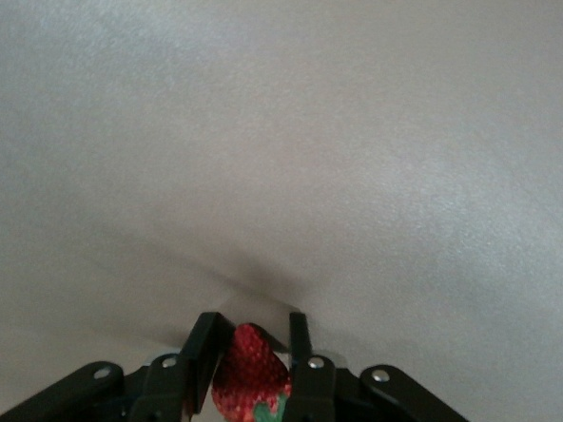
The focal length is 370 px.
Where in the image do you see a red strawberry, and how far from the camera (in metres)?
[250,376], 0.137 metres

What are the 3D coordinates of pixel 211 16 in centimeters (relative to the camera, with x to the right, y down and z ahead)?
(-2.5, -7.1, 13.3)

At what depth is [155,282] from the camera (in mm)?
149

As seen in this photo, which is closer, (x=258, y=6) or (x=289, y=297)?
(x=258, y=6)

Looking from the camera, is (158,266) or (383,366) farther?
(158,266)

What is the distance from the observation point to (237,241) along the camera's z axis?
14.8cm

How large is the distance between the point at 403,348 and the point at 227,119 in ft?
0.400

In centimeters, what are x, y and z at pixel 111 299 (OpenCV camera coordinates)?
(-7.0, 3.7, 15.0)

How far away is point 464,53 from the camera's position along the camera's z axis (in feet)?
0.458

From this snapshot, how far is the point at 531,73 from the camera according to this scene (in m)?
0.142

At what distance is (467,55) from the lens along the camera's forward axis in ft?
0.458

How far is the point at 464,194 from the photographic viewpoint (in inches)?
5.88

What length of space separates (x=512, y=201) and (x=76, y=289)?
18.2 cm

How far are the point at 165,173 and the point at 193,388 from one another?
78 millimetres

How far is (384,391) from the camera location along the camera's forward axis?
103 millimetres

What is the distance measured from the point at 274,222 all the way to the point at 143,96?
0.227ft

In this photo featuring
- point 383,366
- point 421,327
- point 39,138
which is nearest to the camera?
point 383,366

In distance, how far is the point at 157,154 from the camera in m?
0.140
